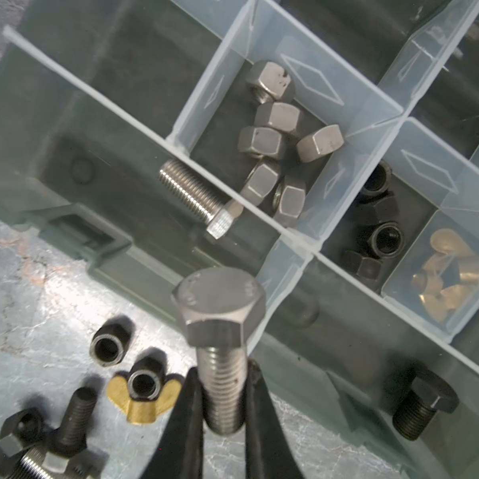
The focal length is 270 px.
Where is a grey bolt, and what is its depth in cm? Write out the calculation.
Position in the image: (219, 215)
Edges: (160, 170), (232, 225)
Apparent span = sqrt((232 - 160)^2 + (225 - 170)^2) = 91 px
Physical span ≈ 4.9 cm
Depth = focal length * physical span / apparent span = 270 * 4.9 / 91 = 14.5 cm
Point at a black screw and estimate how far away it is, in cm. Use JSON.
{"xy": [432, 396], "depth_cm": 16.2}
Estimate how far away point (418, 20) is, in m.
0.146
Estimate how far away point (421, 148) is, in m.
0.123
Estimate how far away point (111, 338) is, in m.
0.168
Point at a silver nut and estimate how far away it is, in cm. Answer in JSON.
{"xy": [323, 142], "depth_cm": 14.0}
